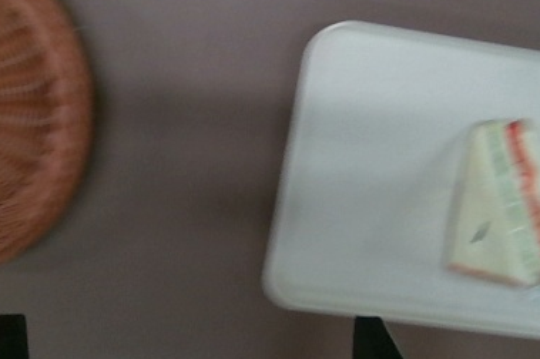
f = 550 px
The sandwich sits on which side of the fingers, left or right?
Right.
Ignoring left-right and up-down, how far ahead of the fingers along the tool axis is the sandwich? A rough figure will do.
29 cm.
